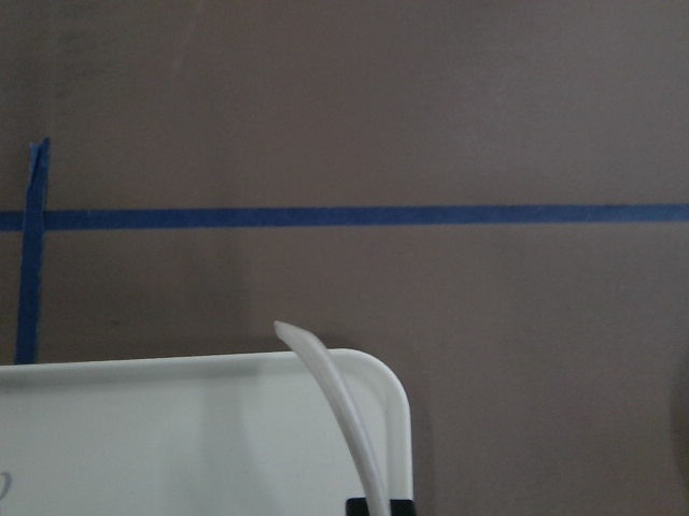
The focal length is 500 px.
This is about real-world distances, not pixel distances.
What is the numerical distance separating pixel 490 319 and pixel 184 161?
0.180 metres

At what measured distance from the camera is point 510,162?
28.0 cm

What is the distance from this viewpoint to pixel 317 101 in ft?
0.890

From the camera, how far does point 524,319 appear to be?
26.8cm

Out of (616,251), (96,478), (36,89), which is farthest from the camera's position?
(616,251)

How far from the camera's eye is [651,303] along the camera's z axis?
0.919 ft

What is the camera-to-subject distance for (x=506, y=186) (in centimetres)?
27.7

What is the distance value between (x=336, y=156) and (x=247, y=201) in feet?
0.175

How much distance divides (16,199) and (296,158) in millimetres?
138

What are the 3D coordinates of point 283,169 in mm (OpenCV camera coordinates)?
(-32, -48, 263)

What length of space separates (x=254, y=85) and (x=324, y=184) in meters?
0.065

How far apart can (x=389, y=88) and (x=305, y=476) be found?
0.682 feet

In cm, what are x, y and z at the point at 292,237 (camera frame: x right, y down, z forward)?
(-2.7, -1.2, 25.9)

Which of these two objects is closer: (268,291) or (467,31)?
(268,291)

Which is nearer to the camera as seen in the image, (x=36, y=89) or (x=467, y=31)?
(x=36, y=89)

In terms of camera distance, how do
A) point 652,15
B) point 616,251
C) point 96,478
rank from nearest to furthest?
point 96,478, point 616,251, point 652,15

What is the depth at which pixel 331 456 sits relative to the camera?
0.802 feet

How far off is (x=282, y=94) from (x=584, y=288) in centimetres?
19.5

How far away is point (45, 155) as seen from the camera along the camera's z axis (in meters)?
0.248

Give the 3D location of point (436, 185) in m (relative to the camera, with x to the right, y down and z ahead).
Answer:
(0.050, -0.041, 0.272)

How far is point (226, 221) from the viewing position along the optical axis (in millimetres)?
255

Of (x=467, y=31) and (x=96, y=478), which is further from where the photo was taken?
(x=467, y=31)

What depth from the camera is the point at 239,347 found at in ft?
0.818
